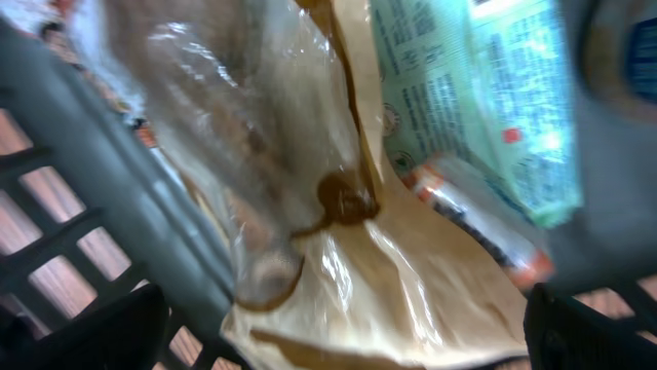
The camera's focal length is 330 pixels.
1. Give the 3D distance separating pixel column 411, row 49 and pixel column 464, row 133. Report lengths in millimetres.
approx. 35 mm
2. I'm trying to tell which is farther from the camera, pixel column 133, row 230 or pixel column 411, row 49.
pixel column 133, row 230
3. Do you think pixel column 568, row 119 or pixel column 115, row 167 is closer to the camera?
pixel column 568, row 119
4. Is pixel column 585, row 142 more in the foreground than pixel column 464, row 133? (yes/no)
no
